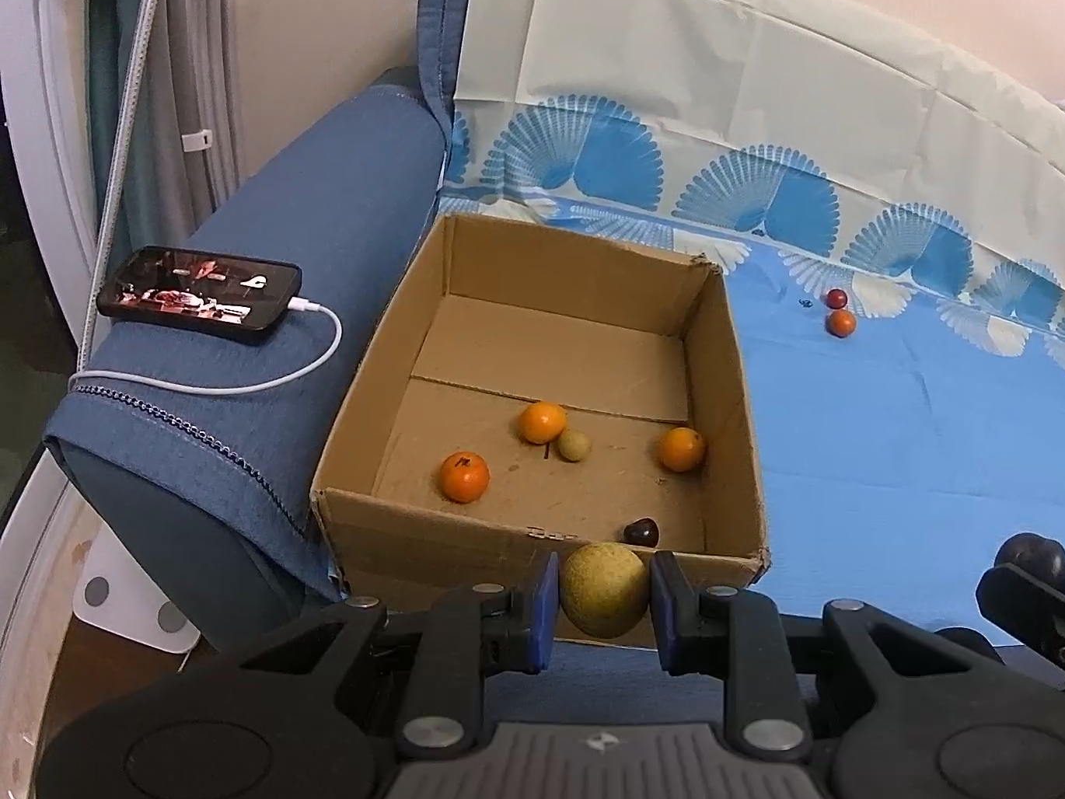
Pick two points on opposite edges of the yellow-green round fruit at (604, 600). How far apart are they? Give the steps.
Actual span ≈ 2.3 cm
Edges: (604, 542), (604, 640)
Apparent span = 640 − 542 = 98 px
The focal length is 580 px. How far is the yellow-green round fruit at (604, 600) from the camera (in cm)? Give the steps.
Depth = focal length × actual span / apparent span = 580 × 2.3 / 98 = 13.6 cm
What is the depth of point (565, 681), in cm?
39.4
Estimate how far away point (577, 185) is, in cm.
80.9
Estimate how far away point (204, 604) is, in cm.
37.5
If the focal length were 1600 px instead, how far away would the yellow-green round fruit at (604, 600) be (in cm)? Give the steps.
Depth = focal length × actual span / apparent span = 1600 × 2.3 / 98 = 37.6 cm
